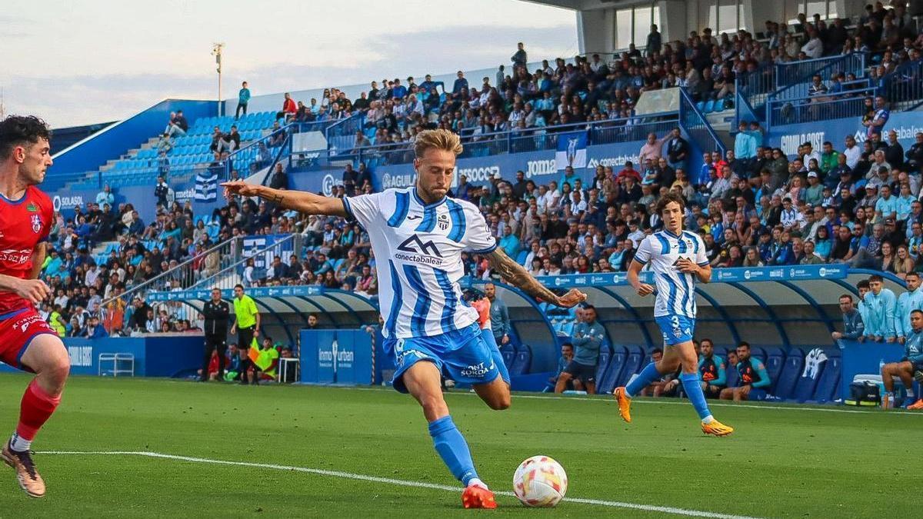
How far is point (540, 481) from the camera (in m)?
7.680
